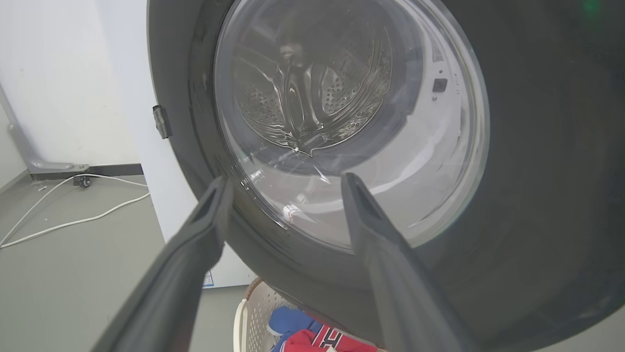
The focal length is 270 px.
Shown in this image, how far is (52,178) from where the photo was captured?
103.1 cm

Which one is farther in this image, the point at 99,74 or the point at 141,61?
the point at 99,74

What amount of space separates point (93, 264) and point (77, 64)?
2.132ft

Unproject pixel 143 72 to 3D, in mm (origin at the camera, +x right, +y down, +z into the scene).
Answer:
(-238, -145, 367)

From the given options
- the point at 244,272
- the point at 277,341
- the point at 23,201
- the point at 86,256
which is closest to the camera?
the point at 277,341

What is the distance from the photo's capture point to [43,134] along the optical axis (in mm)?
951

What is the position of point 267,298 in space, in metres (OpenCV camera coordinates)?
(-0.089, 0.242, 0.548)

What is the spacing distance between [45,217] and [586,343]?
154.4 centimetres

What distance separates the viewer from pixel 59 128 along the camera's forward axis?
951mm

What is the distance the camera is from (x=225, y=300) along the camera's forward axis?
2.136 ft

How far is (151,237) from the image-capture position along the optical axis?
82.2 cm

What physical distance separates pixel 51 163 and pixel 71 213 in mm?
295

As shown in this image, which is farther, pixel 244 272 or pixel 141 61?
pixel 244 272

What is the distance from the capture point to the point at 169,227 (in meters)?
0.529

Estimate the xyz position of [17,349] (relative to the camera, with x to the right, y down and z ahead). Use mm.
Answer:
(-624, 371, 529)

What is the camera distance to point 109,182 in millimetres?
1063

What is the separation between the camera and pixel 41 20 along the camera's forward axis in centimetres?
75.0

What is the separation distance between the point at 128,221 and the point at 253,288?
61.7cm

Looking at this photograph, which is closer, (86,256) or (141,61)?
(141,61)

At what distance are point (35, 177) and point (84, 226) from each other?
0.440 meters

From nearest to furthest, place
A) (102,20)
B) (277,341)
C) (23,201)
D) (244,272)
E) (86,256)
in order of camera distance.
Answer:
1. (102,20)
2. (277,341)
3. (244,272)
4. (86,256)
5. (23,201)

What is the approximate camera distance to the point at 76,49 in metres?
0.816

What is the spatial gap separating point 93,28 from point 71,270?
72.0 cm
